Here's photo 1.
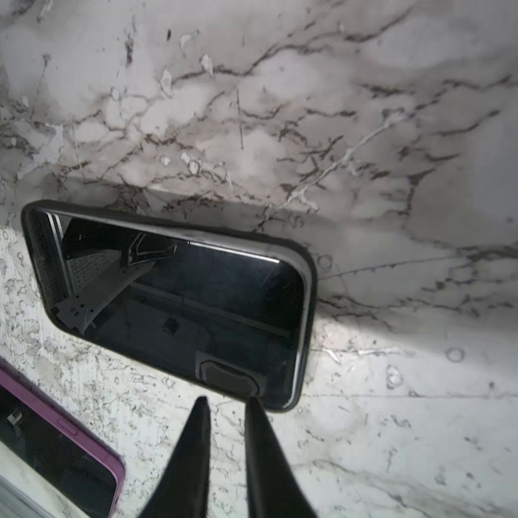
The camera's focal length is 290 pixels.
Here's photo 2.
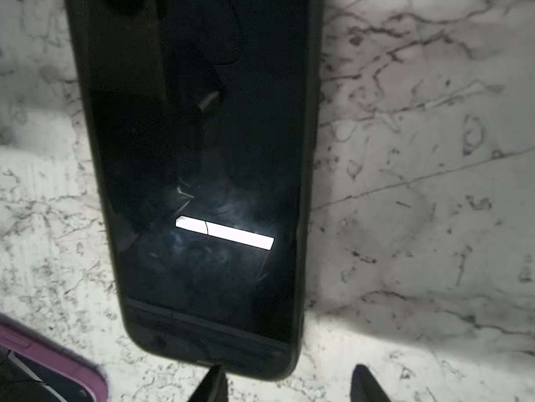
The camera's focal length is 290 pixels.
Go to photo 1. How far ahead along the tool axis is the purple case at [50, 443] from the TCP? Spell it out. Seven centimetres
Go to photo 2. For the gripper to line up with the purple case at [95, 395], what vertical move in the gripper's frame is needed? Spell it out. Five centimetres down
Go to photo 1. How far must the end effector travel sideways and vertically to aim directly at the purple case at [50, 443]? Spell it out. Thirteen centimetres to the left, then thirteen centimetres down
